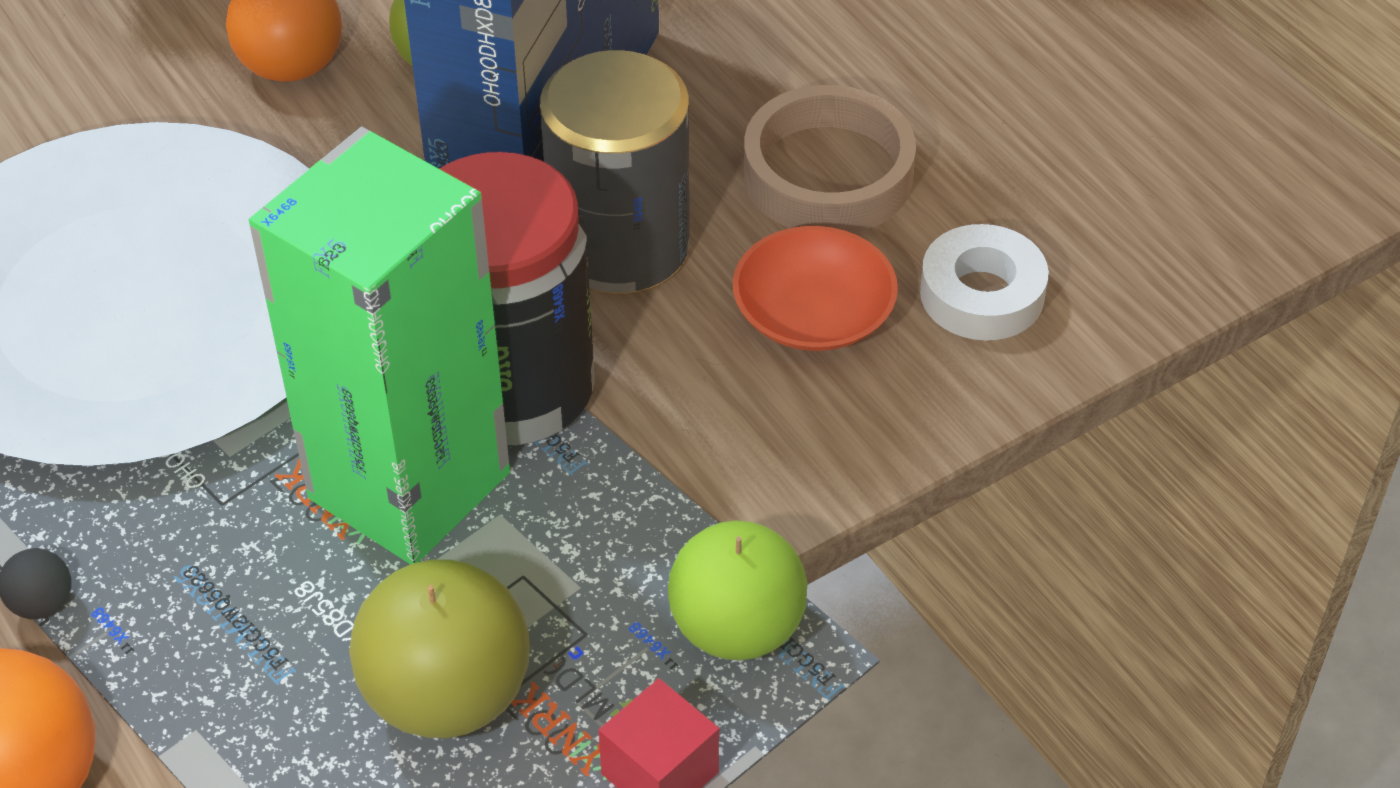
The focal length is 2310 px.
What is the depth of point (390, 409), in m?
1.008
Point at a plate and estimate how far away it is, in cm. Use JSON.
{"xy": [134, 292], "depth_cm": 120.5}
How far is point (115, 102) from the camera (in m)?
1.308
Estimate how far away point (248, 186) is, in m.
1.245
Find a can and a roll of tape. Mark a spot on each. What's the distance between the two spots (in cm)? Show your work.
Can: at (623, 163), depth ≈ 113.5 cm
Roll of tape: at (981, 306), depth ≈ 118.1 cm
Offset across the image ≈ 19.4 cm
Depth offset = 118.1 − 113.5 = 4.6 cm
Total distance = √(offset across the image² + depth offset²) = √(19.4² + 4.6²) = 19.9 cm
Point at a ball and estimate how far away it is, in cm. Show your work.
Position in the image: (34, 583)
Edges: (36, 548), (36, 618)
Size in pixels = 618 − 548 = 70 px
Real size ≈ 3.2 cm
Distance = focal length × real size / size in pixels = 2310 × 3.2 / 70 = 105.6 cm
